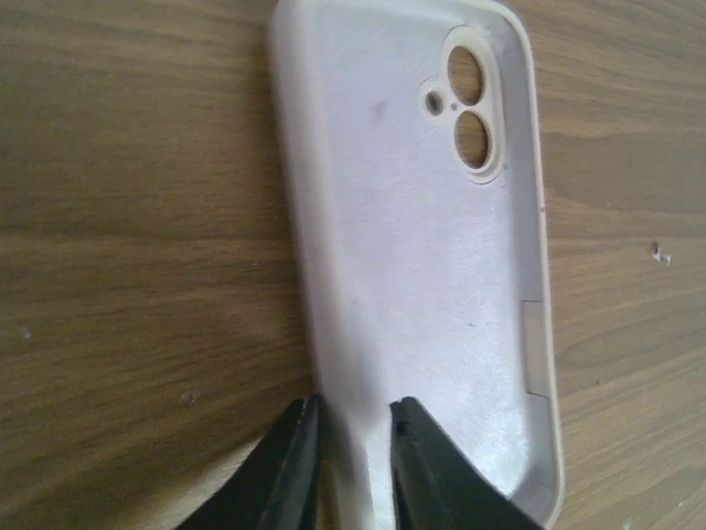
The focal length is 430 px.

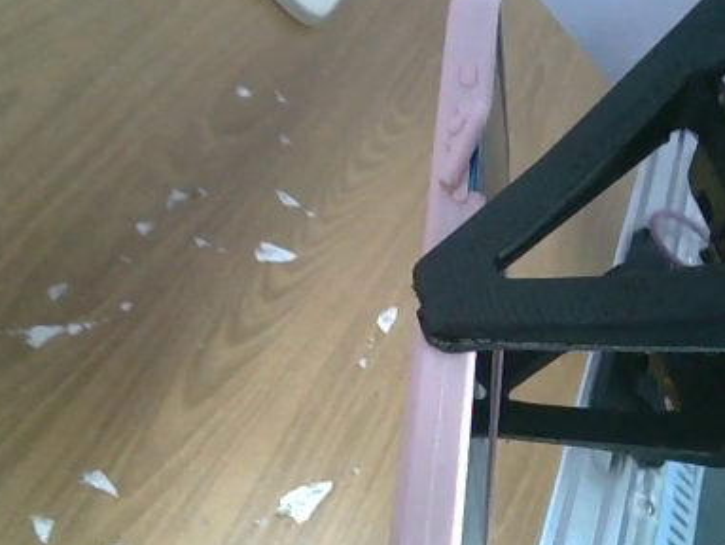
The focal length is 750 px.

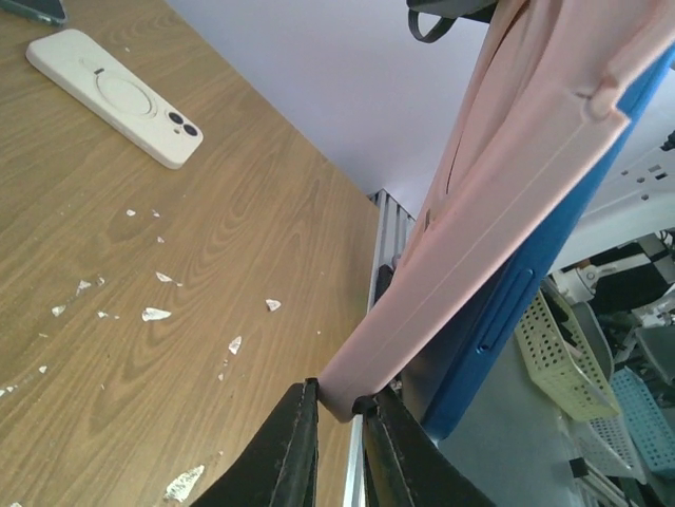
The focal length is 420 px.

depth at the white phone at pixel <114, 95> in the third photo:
38 centimeters
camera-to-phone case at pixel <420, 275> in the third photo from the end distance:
11 centimeters
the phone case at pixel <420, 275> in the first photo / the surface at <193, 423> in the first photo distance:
6 centimeters
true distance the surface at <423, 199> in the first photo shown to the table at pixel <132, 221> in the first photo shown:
7 centimeters
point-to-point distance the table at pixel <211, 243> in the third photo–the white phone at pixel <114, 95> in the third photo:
16 centimeters
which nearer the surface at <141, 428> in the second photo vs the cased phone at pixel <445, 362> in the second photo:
The cased phone at pixel <445, 362> in the second photo
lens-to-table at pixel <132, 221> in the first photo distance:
8 centimeters
